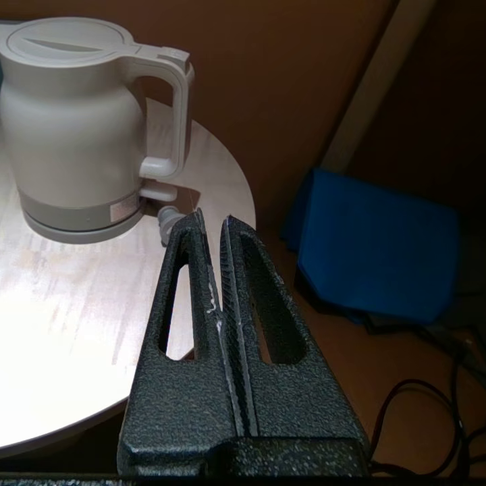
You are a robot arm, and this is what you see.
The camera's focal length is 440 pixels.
To start with the rightmost of the two items in the image, which should the arm pick up, the handle or the white kettle? the handle
If the handle were spun around to face directly toward the white kettle, which side of the picture would it be facing, left or right? left
